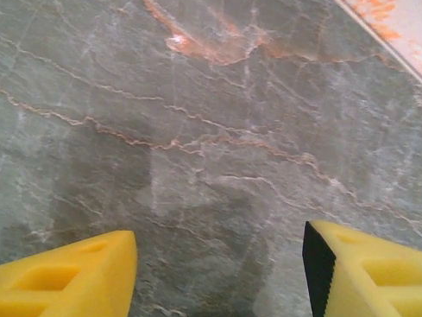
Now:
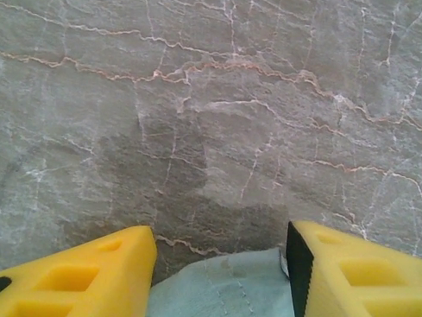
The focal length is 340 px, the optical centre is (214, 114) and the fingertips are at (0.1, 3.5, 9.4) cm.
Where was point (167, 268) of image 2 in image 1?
out of view
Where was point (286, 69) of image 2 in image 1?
[292, 150]
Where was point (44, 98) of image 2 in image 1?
[60, 156]
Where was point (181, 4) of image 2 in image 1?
[205, 77]
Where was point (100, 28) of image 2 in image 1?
[125, 92]
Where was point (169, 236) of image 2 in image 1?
[166, 305]
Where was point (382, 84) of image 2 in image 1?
[371, 172]
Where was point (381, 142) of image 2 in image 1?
[364, 226]
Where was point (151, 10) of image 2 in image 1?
[176, 80]
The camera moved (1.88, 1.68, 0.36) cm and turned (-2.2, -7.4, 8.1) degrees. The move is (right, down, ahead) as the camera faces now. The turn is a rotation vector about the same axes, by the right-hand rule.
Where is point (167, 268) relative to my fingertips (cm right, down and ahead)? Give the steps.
In image 1: out of view, so can't triangulate
Depth by eye ~ 9.3 cm
Right of the camera = (x - centre x) * depth / focal length = (167 - 214) * 9.3 / 340 = -1.3 cm
Down from the camera = (y - centre y) * depth / focal length = (268 - 114) * 9.3 / 340 = 4.2 cm
Offset = (right, down, depth) - fingertips = (-1.3, 4.2, 9.3) - (0.1, 3.5, 9.4) = (-1.4, 0.7, -0.1) cm
Is that point where the fingertips would close? yes
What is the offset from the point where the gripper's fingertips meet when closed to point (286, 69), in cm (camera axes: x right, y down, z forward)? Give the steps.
In image 1: (292, 150)
Lens distortion: small
Without the rotation = (292, 150) rotated by (2.2, 7.4, -8.1) degrees = (343, 123)
Disparity in x = 343 - 286 = 57 px
Pixels from centre = 343 - 214 = 129 px
Depth = (focal length * move right - pixels from centre * move ahead) / disparity = (340 * 1.88 - 129 * 0.36) / 57 = (639.2 - 46.44) / 57 = 592.76 / 57 = 10.4 cm
Right of the camera = (x - centre x) * depth / focal length = (286 - 214) * 10.4 / 340 = 2.2 cm
Down from the camera = (y - centre y) * depth / focal length = (69 - 114) * 10.4 / 340 = -1.4 cm
Offset = (right, down, depth) - fingertips = (2.2, -1.4, 10.4) - (0.1, 3.5, 9.4) = (2.1, -4.9, 1.0) cm
Is that point where the fingertips would close? no
